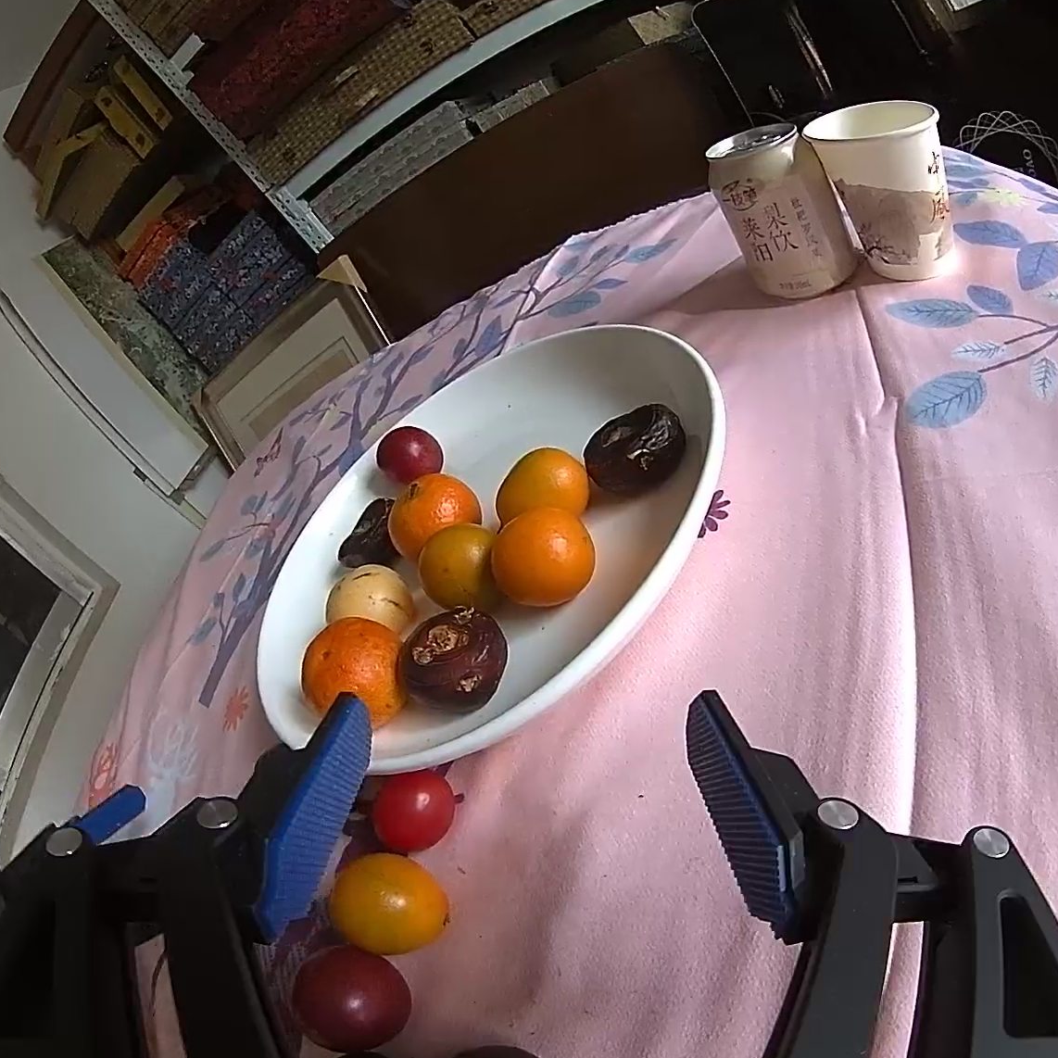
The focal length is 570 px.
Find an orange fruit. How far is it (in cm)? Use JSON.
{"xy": [545, 547], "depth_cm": 19.8}
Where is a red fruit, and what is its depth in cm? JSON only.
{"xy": [406, 452], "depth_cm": 31.9}
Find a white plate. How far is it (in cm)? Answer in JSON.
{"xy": [555, 389], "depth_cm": 31.3}
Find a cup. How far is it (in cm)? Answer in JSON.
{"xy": [879, 151], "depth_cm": 16.7}
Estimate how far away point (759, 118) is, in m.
0.688
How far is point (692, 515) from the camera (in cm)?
16.5
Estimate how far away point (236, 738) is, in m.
0.299
